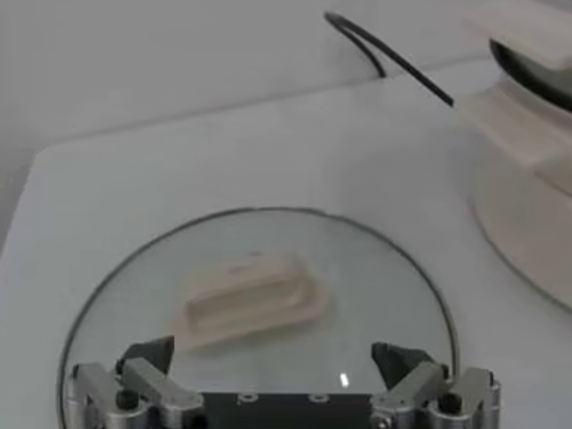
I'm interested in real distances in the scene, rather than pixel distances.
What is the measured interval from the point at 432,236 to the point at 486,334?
0.100 m

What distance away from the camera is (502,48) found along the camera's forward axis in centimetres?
33.4

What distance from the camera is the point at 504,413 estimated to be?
0.298m

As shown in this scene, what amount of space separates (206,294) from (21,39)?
397 millimetres

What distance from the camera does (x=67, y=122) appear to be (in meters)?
0.580

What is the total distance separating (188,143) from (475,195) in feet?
1.012

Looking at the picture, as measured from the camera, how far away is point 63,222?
0.468 metres

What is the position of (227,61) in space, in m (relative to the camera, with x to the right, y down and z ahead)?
(-0.072, -0.182, 0.588)

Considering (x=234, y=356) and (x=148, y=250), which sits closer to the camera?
(x=234, y=356)

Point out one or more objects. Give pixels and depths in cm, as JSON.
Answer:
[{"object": "lid", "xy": [395, 277], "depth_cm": 37.9}]

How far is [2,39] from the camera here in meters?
0.511

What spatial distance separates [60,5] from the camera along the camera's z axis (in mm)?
507

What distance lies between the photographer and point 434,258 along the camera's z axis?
1.307 feet

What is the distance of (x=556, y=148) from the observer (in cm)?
28.3

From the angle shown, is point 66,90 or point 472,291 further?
point 66,90

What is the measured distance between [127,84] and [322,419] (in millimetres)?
515

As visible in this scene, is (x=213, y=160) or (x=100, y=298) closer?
(x=100, y=298)

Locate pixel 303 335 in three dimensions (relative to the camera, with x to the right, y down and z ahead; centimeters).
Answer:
(1.1, 8.5, 34.3)
